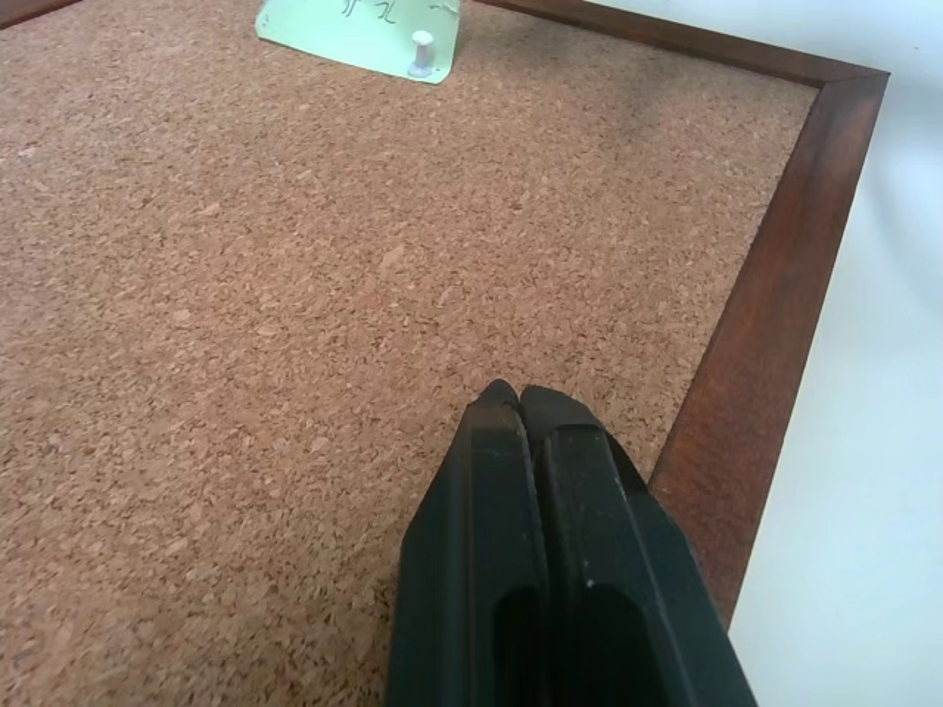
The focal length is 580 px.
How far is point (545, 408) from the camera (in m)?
0.091
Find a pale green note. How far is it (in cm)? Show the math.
Pixel: (358, 33)
Edge pixels: (276, 41), (454, 41)
Size in the image = 454 − 276 = 178 px
Physical size ≈ 6.2 cm
Depth = focal length × physical size ÷ size in the image = 580 × 6.2 ÷ 178 = 20.2 cm
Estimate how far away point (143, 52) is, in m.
0.193
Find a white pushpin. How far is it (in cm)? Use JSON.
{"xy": [420, 67], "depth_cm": 18.9}
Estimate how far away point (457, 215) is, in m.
0.141
